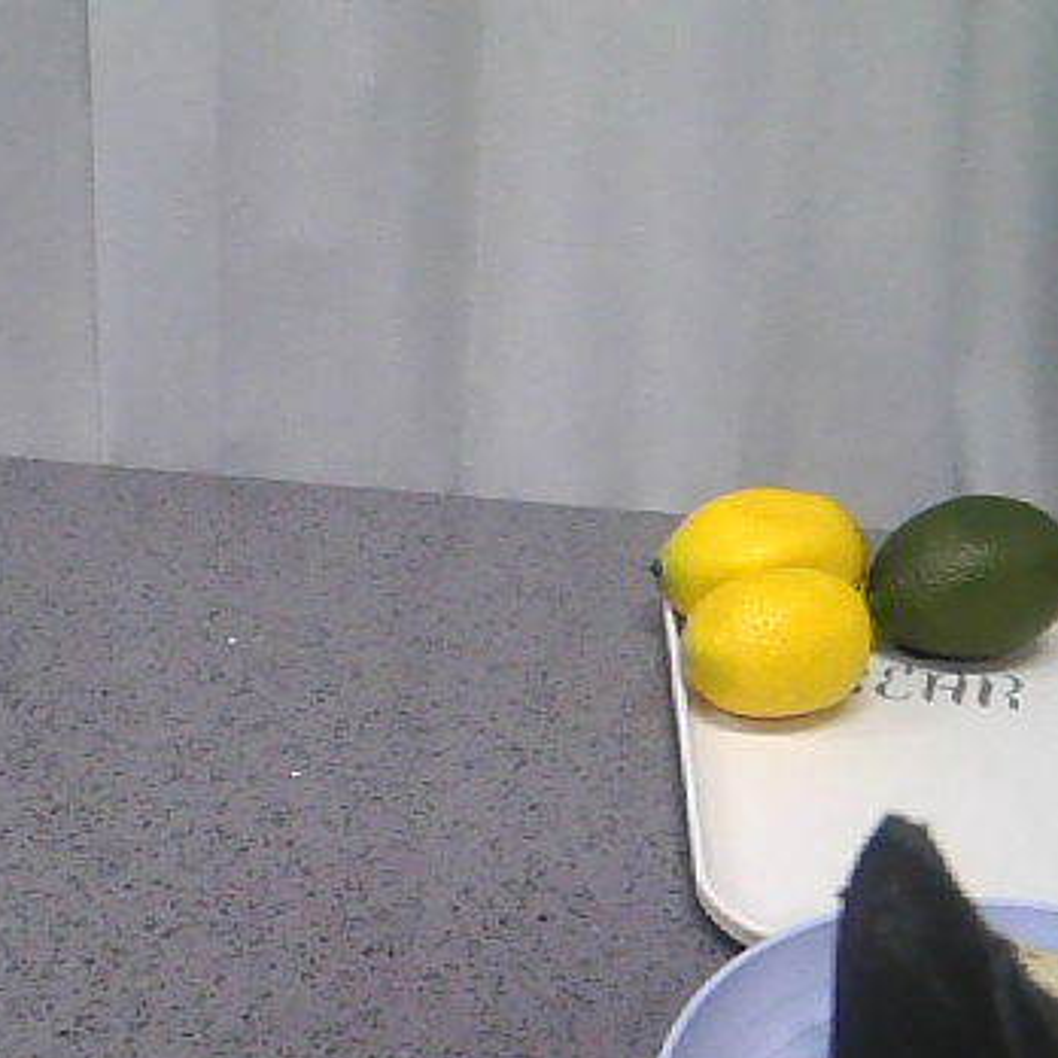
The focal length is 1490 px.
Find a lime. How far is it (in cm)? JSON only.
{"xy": [977, 576], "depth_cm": 58.8}
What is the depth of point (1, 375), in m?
0.754
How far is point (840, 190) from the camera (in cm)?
68.7
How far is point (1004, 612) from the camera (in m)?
0.591
